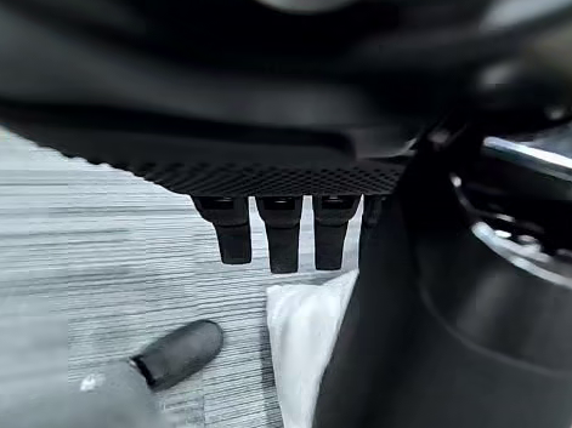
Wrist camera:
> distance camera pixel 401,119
5.6 cm
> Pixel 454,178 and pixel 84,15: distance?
5.4 cm
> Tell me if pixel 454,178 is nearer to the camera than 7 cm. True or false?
true
